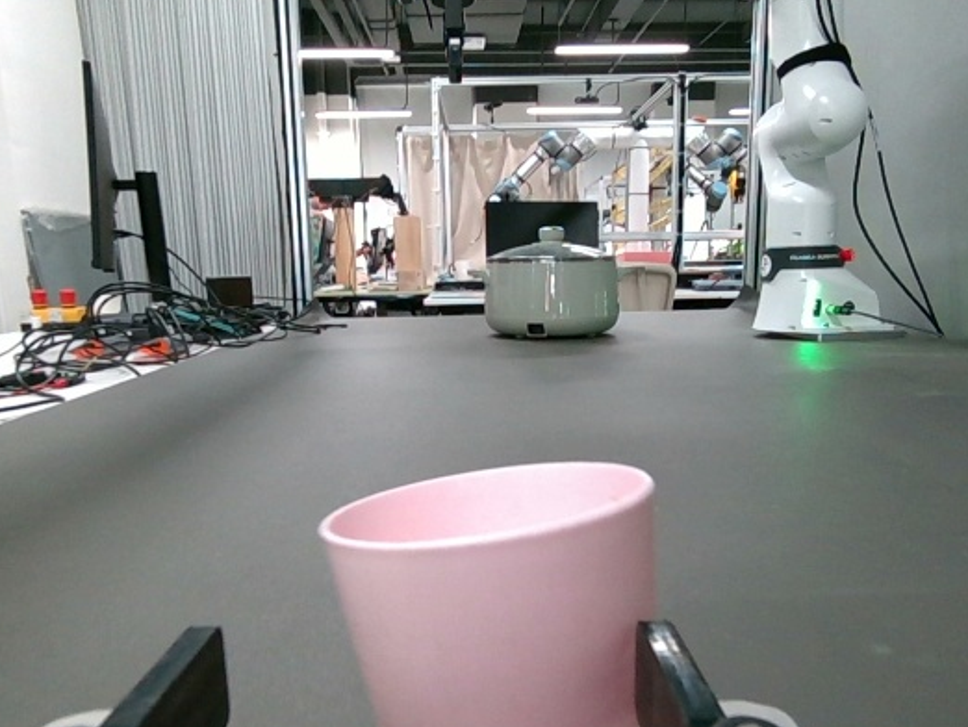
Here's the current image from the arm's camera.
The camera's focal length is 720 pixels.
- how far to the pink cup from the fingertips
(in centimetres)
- approx. 3.9 centimetres
